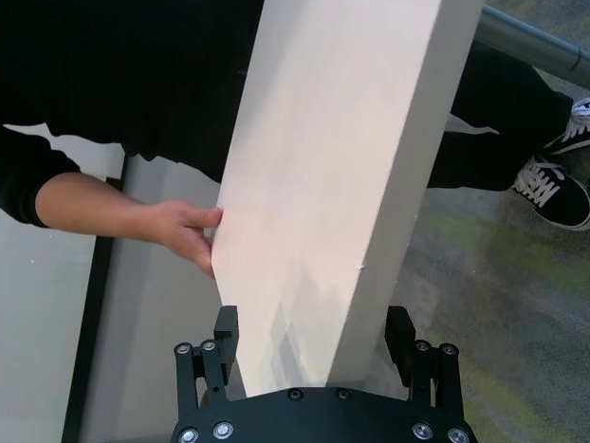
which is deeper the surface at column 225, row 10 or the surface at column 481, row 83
the surface at column 481, row 83
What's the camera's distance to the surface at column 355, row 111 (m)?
around 0.157 m
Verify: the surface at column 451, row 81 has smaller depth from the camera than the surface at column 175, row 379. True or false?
true
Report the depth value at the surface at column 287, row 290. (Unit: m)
around 0.187 m
